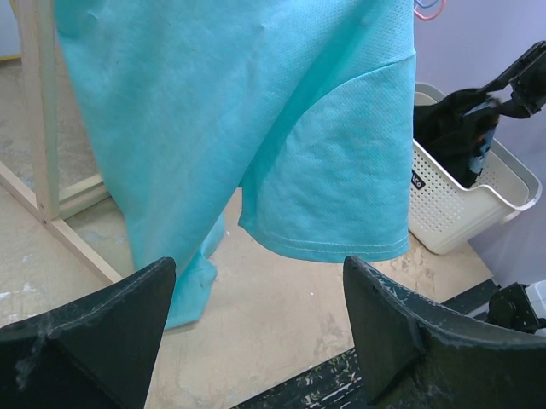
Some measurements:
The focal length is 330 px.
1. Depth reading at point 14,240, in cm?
39.2cm.
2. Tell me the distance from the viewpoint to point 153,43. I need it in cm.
28.7cm.
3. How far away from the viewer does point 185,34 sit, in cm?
25.2cm.
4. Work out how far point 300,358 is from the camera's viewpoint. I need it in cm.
45.7cm.
